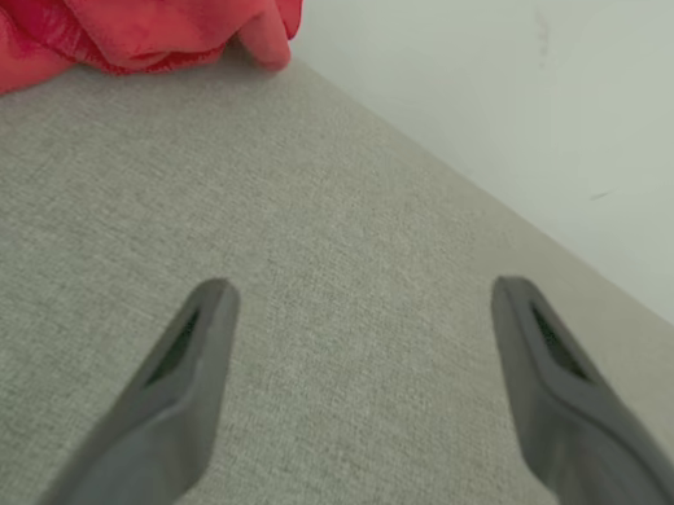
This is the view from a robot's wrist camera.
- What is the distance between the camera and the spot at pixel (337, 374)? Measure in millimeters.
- About 227 mm from the camera.
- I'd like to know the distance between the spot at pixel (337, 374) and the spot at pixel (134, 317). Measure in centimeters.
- Best guess: 7.2 cm.
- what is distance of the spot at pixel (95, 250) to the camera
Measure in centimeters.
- Its depth is about 20.3 cm.
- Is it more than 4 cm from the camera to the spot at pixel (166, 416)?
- Yes.
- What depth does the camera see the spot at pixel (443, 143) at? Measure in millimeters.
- It's roughly 606 mm from the lens.
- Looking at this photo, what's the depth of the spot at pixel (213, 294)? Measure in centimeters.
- It's roughly 10.0 cm from the lens.
